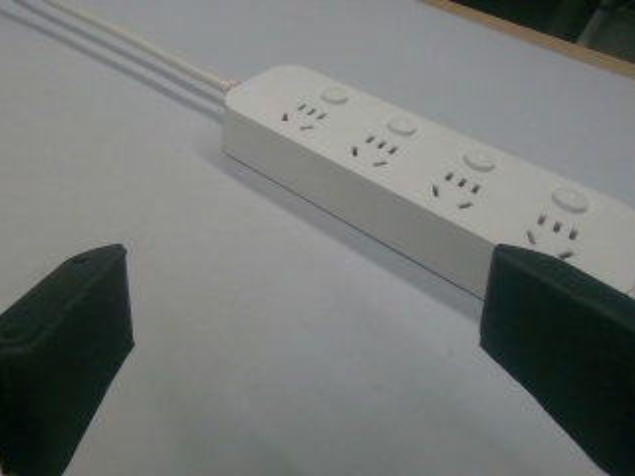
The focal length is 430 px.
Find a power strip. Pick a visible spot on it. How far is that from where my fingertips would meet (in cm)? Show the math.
Where the fingertips would meet: pixel (291, 271), depth: about 11.2 cm
Power strip: pixel (437, 193), depth: about 18.6 cm
Ahead = object depth - fingertip depth = 18.6 - 11.2 = 7.4 cm
Right of the fingertips: about 7.0 cm
Down from the fingertips: about -2.8 cm
Distance = sqrt(ahead^2 + right^2 + down^2) = sqrt(7.4^2 + 7.0^2 + (-2.8)^2) = 10.6 cm
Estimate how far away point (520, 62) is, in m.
0.344
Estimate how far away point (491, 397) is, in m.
0.155
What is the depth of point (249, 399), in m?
0.150
